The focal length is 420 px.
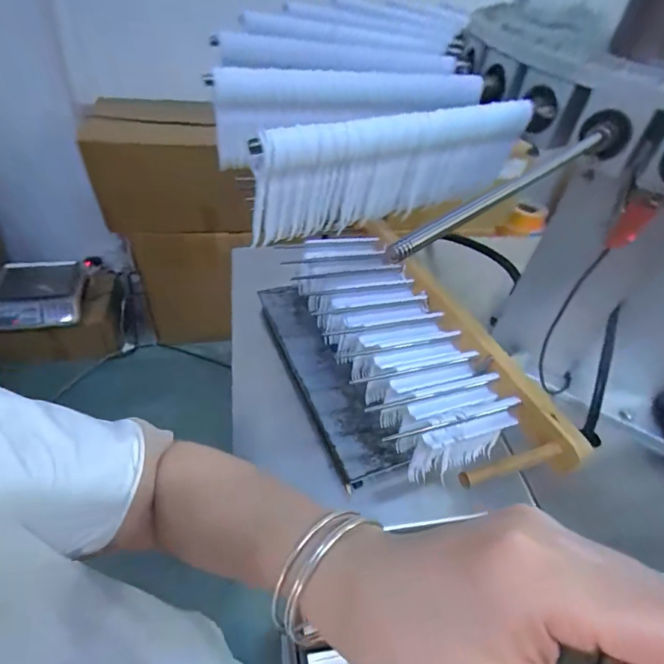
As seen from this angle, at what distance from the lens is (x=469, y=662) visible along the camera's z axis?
127 mm

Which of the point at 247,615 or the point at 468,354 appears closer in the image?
the point at 468,354

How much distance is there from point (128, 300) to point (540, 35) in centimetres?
175.2

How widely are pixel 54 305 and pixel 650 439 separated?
5.473 ft

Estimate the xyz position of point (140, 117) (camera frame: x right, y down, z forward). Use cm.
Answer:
(-52.3, -58.9, 116.1)

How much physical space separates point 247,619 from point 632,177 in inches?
43.84

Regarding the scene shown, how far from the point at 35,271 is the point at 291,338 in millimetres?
1498

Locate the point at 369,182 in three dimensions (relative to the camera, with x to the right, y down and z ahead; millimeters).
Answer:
(24, -95, 270)

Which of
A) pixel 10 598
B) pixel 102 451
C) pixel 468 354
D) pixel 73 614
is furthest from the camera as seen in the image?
pixel 468 354

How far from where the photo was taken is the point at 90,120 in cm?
129.0

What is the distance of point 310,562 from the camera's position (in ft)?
0.58

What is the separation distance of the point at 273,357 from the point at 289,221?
1.429ft

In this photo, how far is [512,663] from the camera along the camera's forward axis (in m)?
0.12

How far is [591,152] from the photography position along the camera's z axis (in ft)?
0.95

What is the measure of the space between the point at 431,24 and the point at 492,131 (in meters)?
0.27

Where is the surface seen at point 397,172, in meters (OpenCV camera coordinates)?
(0.043, -0.105, 0.278)

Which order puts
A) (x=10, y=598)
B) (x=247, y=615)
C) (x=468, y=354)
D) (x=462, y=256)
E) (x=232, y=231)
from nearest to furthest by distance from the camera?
(x=10, y=598), (x=468, y=354), (x=462, y=256), (x=247, y=615), (x=232, y=231)

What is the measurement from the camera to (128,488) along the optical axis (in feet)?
0.84

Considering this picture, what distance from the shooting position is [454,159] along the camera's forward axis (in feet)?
0.98

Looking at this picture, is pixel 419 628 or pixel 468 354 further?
pixel 468 354

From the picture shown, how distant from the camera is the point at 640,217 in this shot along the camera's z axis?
0.990ft

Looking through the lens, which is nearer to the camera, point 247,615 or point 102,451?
point 102,451

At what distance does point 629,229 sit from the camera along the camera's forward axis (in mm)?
313
